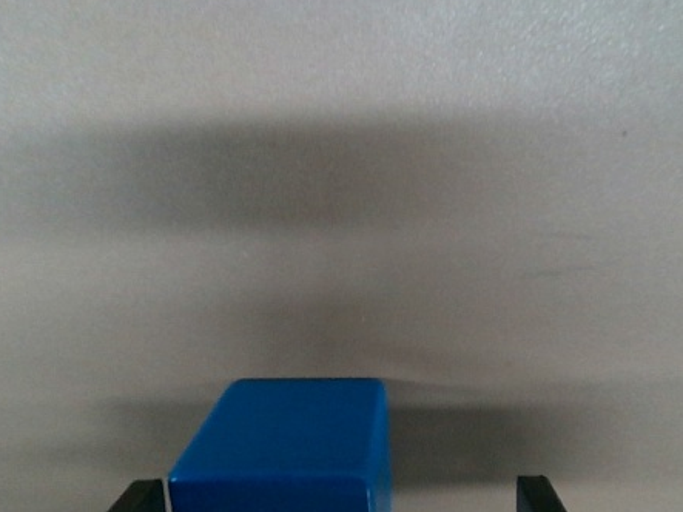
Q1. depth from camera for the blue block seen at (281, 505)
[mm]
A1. I'd estimate 135 millimeters.

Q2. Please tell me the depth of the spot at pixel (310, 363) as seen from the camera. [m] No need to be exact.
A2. I'd say 0.18 meters.

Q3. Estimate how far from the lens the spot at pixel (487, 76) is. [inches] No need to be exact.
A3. That's 6 inches.

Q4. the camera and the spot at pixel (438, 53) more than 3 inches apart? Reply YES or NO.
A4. YES

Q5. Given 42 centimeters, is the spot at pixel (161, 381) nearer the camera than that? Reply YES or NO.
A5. YES

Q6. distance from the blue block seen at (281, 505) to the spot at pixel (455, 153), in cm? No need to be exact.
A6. Somewhere around 10 centimeters.

